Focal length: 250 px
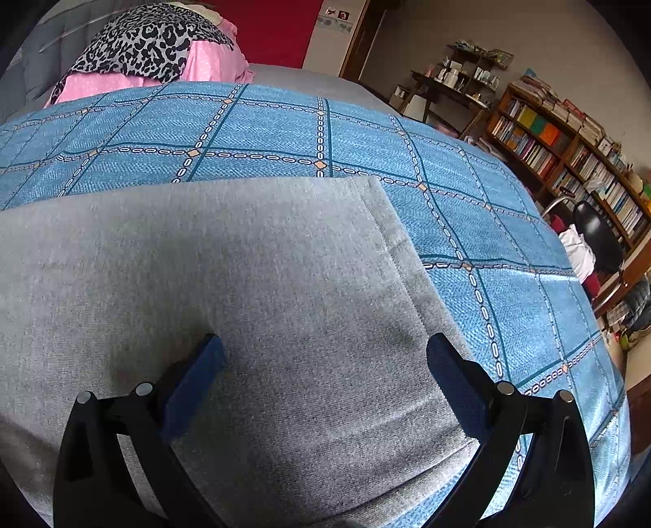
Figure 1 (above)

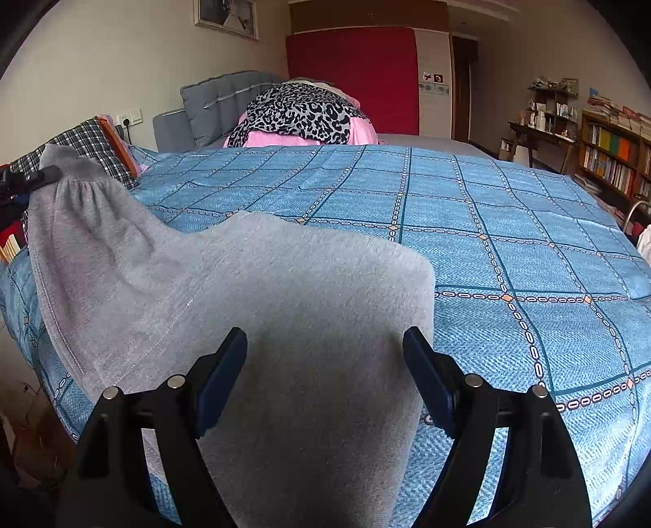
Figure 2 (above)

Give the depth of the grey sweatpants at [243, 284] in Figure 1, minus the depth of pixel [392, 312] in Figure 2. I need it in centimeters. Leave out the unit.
-3.1
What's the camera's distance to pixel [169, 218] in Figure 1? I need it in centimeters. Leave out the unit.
13.7
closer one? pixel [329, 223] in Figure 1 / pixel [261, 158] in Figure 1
pixel [329, 223] in Figure 1
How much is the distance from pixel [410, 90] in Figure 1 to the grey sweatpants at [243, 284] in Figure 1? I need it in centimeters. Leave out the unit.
339.8
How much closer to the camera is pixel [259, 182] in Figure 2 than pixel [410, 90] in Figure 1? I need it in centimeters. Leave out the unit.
192.4
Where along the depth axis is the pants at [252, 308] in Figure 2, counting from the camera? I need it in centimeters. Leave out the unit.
16.5
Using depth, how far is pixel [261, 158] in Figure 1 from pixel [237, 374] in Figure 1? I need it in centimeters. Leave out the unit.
18.6
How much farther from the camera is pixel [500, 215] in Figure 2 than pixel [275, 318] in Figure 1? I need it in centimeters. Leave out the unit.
21.7
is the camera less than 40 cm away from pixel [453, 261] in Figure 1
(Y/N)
Y
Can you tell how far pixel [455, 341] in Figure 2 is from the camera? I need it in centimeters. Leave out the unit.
15.2
